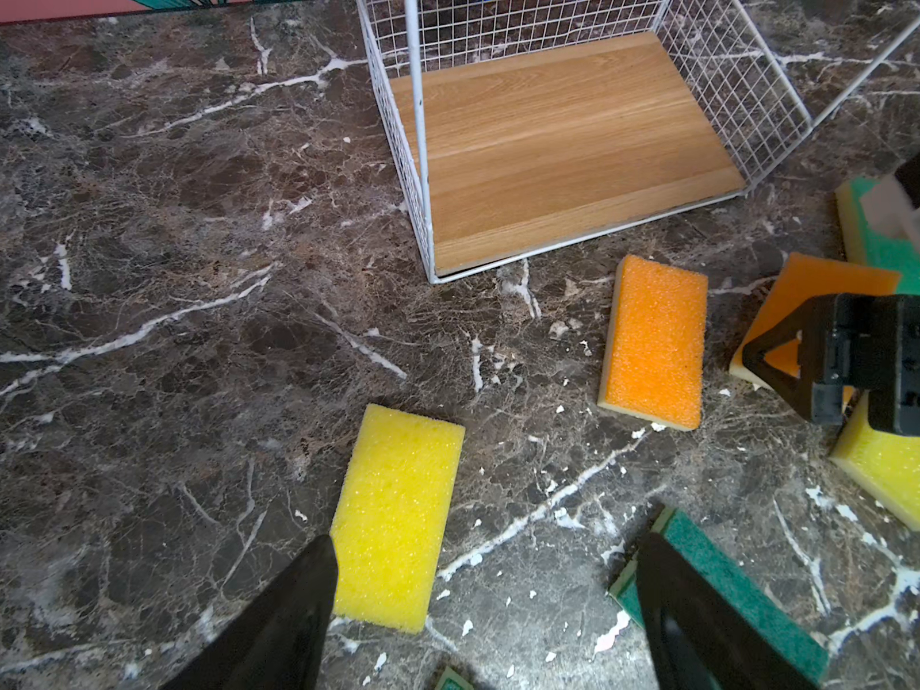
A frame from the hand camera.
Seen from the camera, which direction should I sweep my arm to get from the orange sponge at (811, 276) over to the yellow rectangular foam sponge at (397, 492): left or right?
left
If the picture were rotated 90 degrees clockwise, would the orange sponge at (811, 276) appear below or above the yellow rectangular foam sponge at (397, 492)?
below
